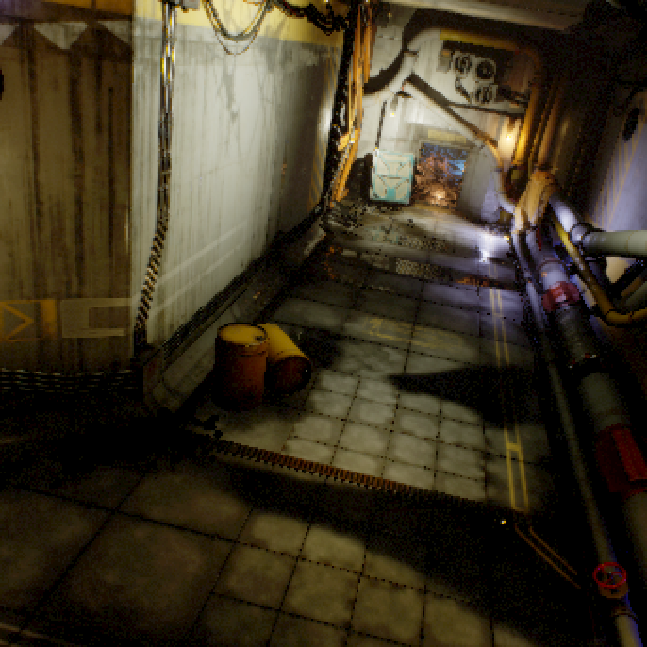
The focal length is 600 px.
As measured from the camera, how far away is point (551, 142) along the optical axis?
2157 cm

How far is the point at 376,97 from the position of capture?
73.7ft

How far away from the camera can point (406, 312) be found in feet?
46.5

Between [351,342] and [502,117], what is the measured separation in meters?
14.2

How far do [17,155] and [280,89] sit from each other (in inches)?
261

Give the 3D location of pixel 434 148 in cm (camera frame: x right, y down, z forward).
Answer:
(751, -1171, 3964)

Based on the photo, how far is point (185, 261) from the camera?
31.1 ft

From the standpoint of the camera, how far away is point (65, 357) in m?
8.02

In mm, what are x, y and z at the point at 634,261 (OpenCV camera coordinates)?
(6847, -1369, 12822)

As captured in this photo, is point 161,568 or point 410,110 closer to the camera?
point 161,568

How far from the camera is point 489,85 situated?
71.0ft

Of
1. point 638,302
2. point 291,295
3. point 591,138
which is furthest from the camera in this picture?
point 591,138

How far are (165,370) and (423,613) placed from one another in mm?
5273

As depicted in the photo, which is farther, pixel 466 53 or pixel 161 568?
pixel 466 53

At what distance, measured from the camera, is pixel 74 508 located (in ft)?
24.1

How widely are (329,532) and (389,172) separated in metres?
18.1

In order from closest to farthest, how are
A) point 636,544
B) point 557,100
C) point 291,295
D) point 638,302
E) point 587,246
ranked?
point 636,544 < point 638,302 < point 587,246 < point 291,295 < point 557,100

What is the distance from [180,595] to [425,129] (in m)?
20.4

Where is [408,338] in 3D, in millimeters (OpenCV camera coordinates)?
(1851, 316, 12849)

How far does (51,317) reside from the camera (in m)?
7.72

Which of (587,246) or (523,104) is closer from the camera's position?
(587,246)

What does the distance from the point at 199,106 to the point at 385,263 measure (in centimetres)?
937

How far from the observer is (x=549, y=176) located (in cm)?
2087
